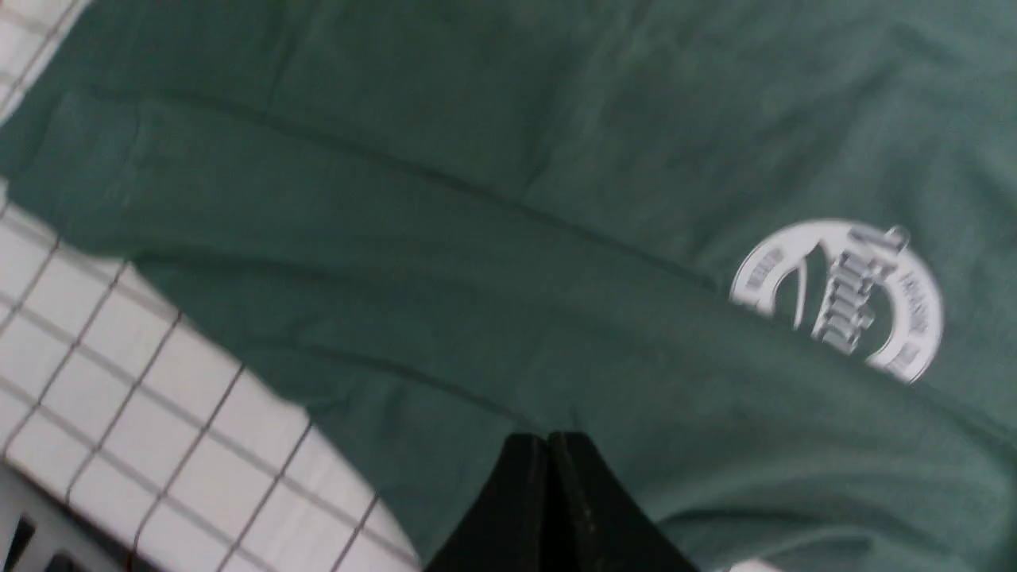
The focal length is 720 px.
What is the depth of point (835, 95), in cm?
32.7
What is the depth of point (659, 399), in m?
0.308
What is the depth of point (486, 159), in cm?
35.8
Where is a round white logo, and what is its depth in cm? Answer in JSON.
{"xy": [870, 259], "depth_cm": 30.7}
